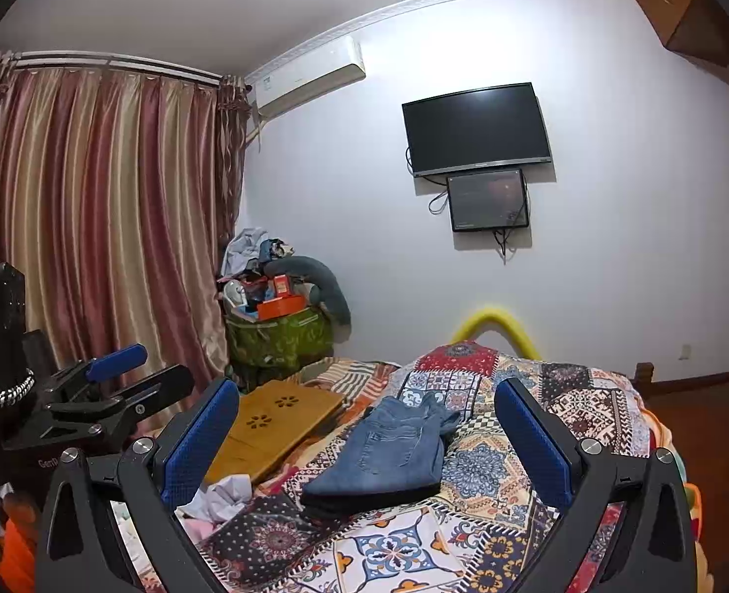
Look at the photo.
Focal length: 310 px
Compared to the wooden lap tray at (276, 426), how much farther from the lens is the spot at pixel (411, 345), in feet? 3.2
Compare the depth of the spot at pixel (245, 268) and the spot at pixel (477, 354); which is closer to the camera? spot at pixel (477, 354)
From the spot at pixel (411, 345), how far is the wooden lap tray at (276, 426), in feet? 3.7
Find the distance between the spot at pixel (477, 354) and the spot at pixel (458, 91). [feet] 4.5
